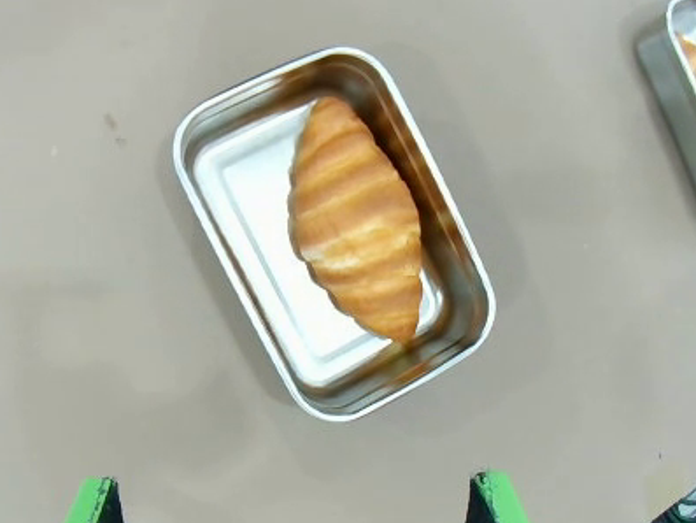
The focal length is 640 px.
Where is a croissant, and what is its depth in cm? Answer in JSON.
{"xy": [355, 218], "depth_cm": 33.9}
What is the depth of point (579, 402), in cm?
41.2
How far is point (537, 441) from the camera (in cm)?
40.9
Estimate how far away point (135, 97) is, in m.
0.360
